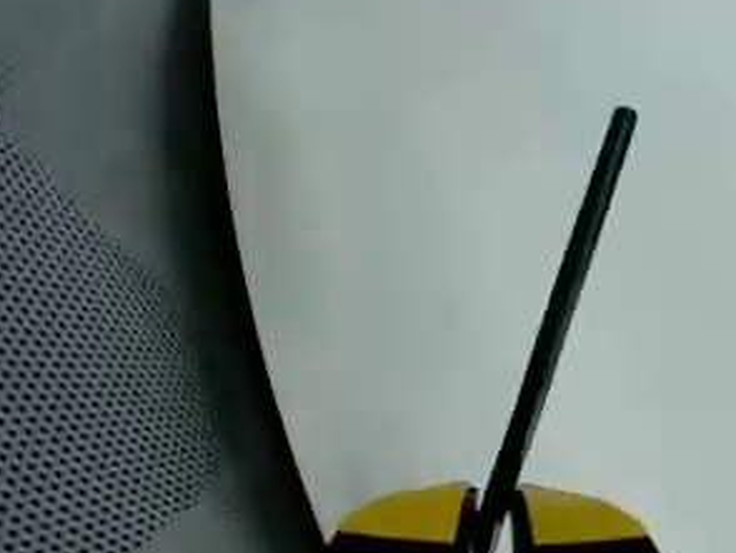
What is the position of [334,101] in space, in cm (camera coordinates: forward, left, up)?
(20.5, 1.6, 6.9)

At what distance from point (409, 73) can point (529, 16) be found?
6.8 cm

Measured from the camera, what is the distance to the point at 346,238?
0.191 meters

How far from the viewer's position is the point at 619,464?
16.9 centimetres

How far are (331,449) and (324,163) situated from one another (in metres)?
0.103

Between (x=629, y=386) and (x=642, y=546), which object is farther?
(x=629, y=386)

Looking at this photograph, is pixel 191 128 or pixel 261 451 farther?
pixel 191 128

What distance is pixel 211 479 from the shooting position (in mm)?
171

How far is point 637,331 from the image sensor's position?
0.181 m

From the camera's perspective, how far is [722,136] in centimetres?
20.1

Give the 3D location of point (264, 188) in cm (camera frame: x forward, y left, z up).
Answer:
(19.6, 4.0, 3.2)

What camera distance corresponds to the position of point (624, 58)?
0.211 metres

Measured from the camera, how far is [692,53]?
21.3cm

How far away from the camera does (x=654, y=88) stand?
0.679 feet

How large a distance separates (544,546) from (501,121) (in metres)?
0.167

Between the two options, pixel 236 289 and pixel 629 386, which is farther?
pixel 236 289

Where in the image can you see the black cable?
[564, 291]

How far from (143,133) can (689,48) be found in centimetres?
26.3
